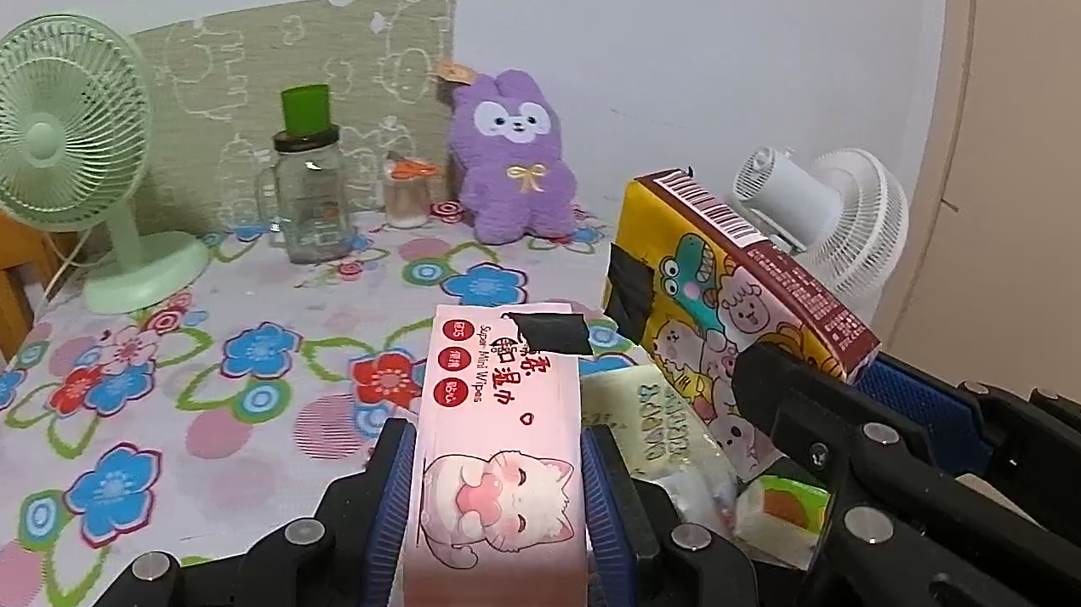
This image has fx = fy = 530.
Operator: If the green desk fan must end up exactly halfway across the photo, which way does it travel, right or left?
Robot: right
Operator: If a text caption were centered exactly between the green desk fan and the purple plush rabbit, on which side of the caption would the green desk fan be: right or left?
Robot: left
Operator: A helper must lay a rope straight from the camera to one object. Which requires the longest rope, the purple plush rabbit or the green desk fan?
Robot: the purple plush rabbit
